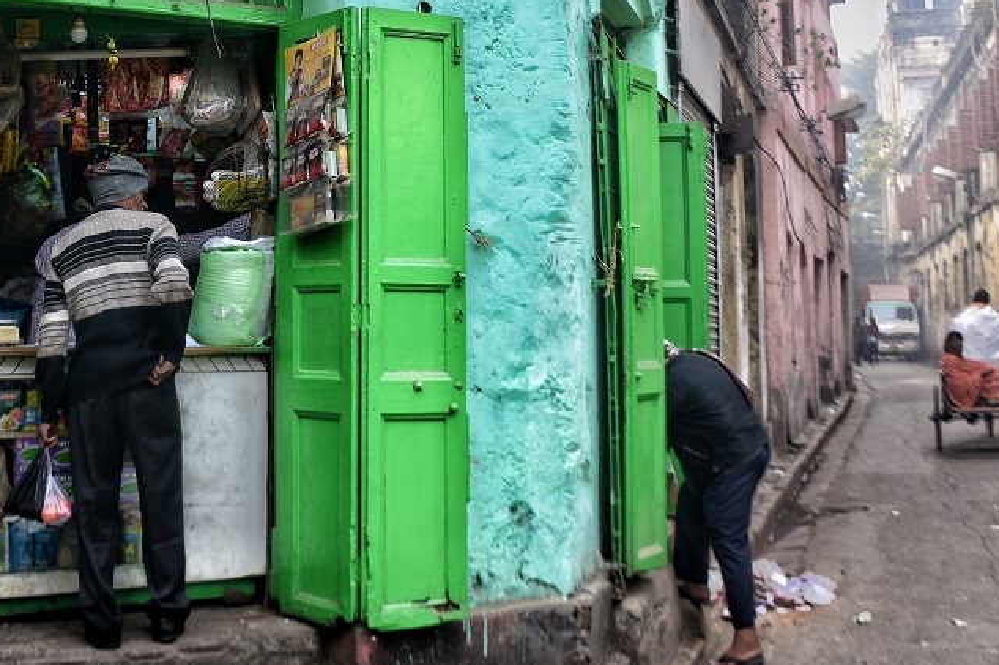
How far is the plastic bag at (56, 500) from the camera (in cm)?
523.4
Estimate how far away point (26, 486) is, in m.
5.270
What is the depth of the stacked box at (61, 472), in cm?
554.7
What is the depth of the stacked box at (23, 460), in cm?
552.7
